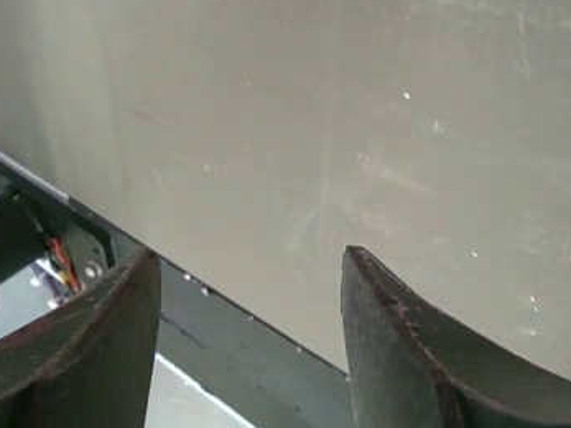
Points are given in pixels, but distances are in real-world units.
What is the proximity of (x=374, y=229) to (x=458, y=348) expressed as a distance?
0.210 m

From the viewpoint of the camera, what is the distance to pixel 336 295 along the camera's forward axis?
0.345 meters

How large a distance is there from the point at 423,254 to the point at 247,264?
0.127m

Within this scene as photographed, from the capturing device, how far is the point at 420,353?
0.289 ft

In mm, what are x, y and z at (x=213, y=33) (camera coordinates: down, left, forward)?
(-84, 34, 294)

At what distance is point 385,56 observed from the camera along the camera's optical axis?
0.243m

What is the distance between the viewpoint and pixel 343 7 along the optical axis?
24.2cm

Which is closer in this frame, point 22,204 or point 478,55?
point 478,55

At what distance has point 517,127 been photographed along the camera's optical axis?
0.738ft

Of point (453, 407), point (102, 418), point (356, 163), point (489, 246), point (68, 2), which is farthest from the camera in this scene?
point (68, 2)

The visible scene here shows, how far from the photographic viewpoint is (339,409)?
39.8cm

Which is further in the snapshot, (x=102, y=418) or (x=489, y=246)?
(x=489, y=246)

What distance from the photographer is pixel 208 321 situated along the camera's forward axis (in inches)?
17.59

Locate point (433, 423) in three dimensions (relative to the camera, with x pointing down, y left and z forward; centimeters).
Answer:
(2.4, -1.7, 7.5)

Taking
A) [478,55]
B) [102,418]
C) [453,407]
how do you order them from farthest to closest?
[478,55]
[102,418]
[453,407]

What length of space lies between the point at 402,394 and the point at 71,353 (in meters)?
0.045

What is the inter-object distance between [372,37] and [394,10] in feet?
0.050

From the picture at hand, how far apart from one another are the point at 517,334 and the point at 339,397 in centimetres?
14.3

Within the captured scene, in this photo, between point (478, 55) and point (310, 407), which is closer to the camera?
point (478, 55)

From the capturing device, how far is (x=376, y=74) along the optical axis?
250 mm

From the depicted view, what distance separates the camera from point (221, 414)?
51.1cm

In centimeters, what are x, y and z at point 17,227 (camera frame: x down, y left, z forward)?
(1.1, 21.3, 50.7)

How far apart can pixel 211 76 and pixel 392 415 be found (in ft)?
0.790
